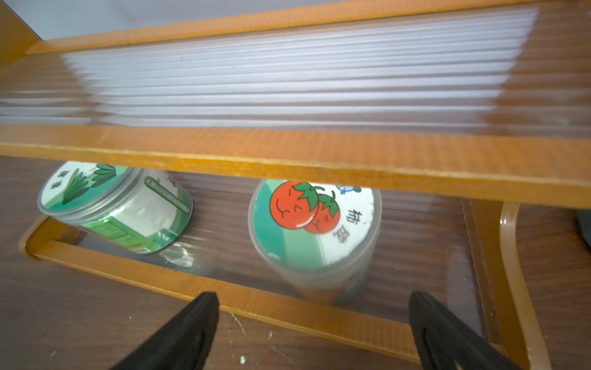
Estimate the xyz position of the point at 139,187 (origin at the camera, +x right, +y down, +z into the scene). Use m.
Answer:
(-0.147, 0.001, 0.185)

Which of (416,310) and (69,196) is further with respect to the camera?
(69,196)

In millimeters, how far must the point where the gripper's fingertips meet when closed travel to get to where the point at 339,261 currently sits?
29

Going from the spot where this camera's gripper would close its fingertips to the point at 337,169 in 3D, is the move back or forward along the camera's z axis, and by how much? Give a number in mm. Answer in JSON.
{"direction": "back", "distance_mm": 25}

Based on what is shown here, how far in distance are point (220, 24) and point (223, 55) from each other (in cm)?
4.8

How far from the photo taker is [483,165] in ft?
0.208

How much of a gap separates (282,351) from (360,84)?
203 millimetres

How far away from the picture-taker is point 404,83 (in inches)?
3.90

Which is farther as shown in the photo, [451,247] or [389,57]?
[451,247]

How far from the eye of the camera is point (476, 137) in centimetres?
7.1

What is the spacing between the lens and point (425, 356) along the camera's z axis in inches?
3.25

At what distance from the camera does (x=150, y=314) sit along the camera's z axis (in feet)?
0.695

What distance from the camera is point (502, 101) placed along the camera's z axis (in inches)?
3.27

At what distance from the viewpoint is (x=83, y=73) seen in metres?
0.166

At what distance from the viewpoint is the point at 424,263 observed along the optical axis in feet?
0.631

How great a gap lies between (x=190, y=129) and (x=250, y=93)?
1.48 inches

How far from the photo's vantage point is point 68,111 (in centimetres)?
13.0

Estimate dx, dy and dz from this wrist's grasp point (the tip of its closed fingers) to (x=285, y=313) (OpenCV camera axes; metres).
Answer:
(-0.016, 0.048, 0.076)

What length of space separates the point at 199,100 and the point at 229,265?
164 mm

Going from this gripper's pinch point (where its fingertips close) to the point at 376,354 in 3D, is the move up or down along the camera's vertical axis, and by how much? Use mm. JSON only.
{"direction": "down", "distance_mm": 76}

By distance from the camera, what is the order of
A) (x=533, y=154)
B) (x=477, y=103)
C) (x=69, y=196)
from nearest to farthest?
(x=533, y=154), (x=477, y=103), (x=69, y=196)

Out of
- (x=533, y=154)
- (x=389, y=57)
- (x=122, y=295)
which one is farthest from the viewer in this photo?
(x=122, y=295)

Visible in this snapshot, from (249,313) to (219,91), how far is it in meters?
0.161

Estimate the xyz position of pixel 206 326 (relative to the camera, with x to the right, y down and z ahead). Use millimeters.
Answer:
(-41, 55, 86)

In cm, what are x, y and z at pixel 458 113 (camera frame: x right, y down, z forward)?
(6.2, -2.7, 8.2)

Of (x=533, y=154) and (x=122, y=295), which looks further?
(x=122, y=295)

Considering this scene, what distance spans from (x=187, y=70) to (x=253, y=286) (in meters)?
0.182
